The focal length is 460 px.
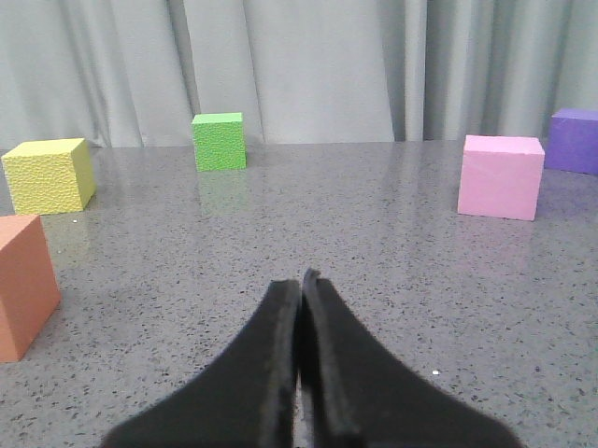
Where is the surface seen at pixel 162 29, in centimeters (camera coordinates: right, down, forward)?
(-19.0, -24.1, 63.8)

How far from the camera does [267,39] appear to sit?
660 millimetres

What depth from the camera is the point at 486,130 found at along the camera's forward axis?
72.0 cm

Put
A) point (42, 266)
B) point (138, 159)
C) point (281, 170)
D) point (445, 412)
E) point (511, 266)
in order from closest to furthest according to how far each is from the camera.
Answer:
point (445, 412)
point (42, 266)
point (511, 266)
point (281, 170)
point (138, 159)

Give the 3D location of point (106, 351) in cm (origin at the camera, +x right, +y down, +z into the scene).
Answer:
(-10.6, 8.2, 25.4)

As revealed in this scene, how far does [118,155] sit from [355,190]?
0.37 meters

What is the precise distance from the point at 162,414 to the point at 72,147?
44.3 centimetres

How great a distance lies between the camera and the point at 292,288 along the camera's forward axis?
0.11 m

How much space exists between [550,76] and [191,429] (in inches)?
30.02

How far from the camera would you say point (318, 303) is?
10.4cm

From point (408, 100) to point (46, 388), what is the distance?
587 millimetres

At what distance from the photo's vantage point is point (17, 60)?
0.66 m

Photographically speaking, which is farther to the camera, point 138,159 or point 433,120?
point 433,120

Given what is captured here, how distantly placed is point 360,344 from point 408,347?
0.585 feet

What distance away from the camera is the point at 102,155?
26.09 inches

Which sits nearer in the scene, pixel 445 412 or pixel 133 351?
pixel 445 412

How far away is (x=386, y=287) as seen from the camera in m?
0.30

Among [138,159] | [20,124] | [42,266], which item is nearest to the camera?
[42,266]

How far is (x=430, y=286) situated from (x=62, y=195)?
0.35 meters

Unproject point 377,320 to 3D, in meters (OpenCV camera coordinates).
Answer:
(0.046, 0.069, 0.271)

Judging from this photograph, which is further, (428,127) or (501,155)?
(428,127)

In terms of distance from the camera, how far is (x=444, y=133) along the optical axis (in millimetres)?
709

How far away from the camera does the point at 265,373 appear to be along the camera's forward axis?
0.239 ft
